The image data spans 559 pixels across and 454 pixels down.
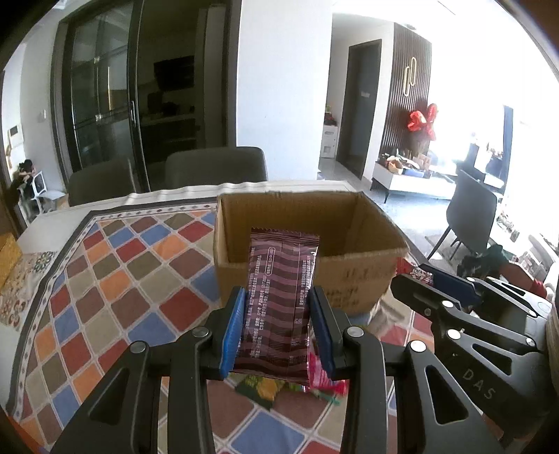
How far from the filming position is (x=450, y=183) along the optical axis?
2.263 m

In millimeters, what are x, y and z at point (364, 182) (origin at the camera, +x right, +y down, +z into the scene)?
(1201, -761, 2716)

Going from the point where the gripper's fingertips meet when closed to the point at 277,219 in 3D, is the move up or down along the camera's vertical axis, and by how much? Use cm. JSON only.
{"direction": "up", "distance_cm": 6.4}

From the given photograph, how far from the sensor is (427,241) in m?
1.743

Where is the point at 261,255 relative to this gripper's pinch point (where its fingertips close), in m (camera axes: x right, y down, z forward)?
(-0.010, -0.024, 0.003)

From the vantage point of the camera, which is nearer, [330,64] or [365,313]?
[365,313]

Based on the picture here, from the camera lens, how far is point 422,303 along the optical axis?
0.103 meters

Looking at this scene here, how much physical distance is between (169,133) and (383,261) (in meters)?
3.436

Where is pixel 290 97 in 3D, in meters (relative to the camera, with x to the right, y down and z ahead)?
(0.084, -0.903, 1.175)

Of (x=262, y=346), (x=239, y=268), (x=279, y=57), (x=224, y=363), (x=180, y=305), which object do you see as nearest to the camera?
(x=224, y=363)

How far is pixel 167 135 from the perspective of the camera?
2.713 metres

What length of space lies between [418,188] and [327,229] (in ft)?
8.378

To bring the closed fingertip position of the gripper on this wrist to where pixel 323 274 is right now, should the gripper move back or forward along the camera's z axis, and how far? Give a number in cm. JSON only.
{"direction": "forward", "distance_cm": 9.2}

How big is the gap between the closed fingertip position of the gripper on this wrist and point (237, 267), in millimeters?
76

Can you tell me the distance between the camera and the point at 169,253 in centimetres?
41.6

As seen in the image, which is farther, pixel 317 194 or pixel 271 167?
pixel 271 167

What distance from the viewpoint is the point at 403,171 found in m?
2.030

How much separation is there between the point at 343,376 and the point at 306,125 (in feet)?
4.931

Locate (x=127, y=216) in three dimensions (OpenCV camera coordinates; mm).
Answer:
(-443, -63, 524)

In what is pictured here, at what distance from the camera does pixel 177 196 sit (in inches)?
24.48

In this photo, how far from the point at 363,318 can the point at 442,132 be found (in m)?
3.226

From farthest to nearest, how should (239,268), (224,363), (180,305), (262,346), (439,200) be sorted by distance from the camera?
(439,200) → (180,305) → (239,268) → (262,346) → (224,363)

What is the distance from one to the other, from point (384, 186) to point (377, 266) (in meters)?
2.406

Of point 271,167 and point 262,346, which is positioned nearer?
point 262,346

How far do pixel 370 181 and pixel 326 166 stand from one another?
83.2 centimetres

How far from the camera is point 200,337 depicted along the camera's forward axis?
7.4 cm

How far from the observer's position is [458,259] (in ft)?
5.035
